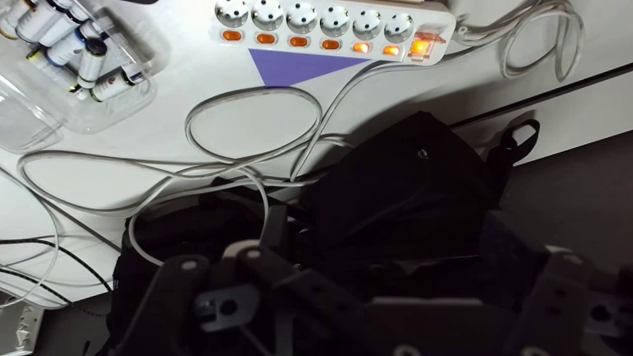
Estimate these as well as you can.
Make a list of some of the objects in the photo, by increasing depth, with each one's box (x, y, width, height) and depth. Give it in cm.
1. small paint bottle: [39, 4, 50, 43]; 43.3 cm
2. small paint bottle: [77, 39, 30, 50]; 44.8 cm
3. small paint bottle: [46, 20, 54, 46]; 45.4 cm
4. small paint bottle: [98, 15, 43, 58]; 45.7 cm
5. white power strip: [210, 0, 246, 66]; 47.7 cm
6. small paint bottle: [27, 50, 50, 41]; 48.5 cm
7. small paint bottle: [90, 70, 55, 32]; 49.9 cm
8. black backpack: [300, 112, 240, 186]; 51.0 cm
9. white cable: [17, 0, 567, 266]; 51.7 cm
10. clear plastic container: [0, 36, 156, 117]; 52.2 cm
11. purple paper triangle: [249, 49, 119, 38]; 53.1 cm

